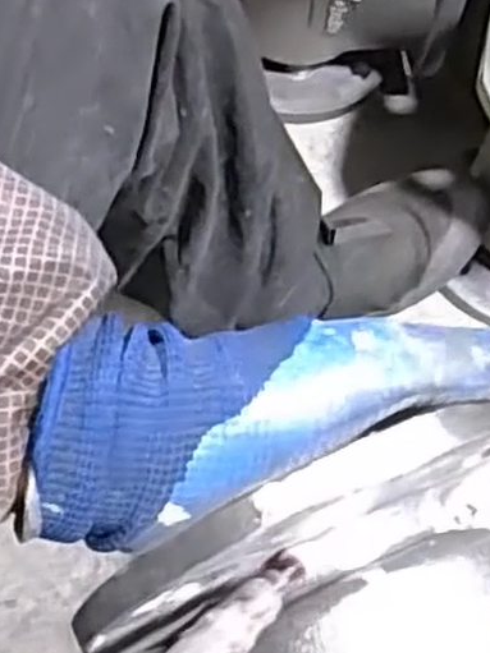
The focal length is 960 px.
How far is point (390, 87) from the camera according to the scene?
2.653 feet

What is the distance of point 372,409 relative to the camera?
0.263 metres

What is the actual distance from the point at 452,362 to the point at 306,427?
49 millimetres

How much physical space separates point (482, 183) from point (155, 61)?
397 millimetres

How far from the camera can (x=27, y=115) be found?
31.7 cm

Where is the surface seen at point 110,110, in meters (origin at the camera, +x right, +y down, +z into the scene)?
(-0.046, -0.074, 0.335)

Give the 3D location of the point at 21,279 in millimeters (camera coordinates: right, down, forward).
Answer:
(-56, -12, 243)

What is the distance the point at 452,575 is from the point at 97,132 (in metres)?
0.189

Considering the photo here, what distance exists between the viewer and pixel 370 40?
0.743m

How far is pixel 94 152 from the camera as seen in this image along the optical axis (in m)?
0.341

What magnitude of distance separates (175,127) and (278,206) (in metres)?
0.159

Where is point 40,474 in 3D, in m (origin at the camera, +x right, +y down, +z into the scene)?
(-0.052, 0.038, 0.245)

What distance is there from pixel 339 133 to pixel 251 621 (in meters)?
0.586

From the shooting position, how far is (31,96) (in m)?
0.315

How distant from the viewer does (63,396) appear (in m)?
0.244

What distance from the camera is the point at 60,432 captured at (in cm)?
24.4

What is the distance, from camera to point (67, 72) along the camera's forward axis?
32.4 centimetres
